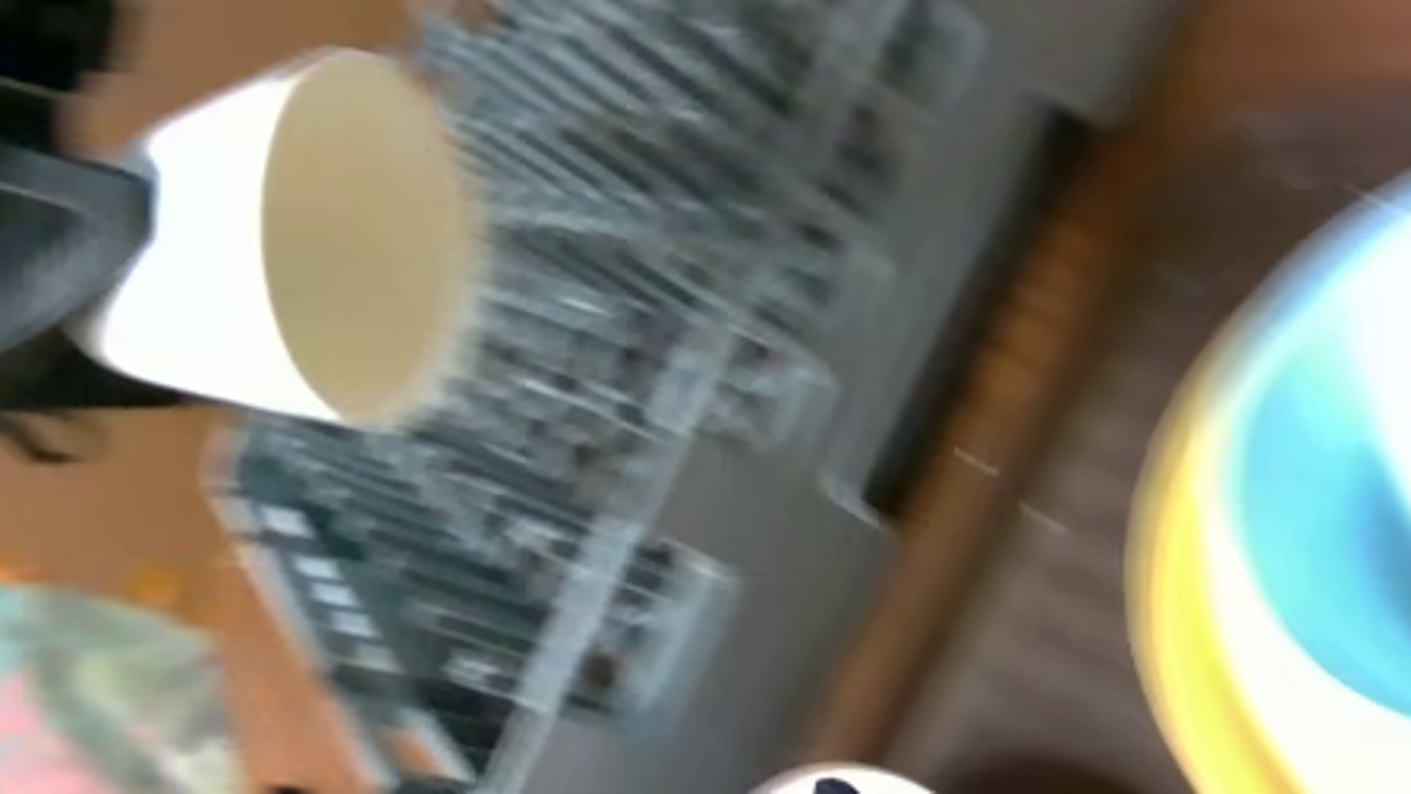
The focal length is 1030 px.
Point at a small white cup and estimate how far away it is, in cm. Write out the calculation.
Location: (288, 310)
Endpoints: (252, 405), (341, 50)
Size in the image = sqrt((341 - 252)**2 + (405 - 50)**2) = 366 px
True size ~ 8.1 cm
Depth = focal length * true size / size in the image = 1030 * 8.1 / 366 = 22.8 cm
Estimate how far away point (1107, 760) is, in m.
0.27
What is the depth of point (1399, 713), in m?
0.19
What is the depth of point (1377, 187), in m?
0.26
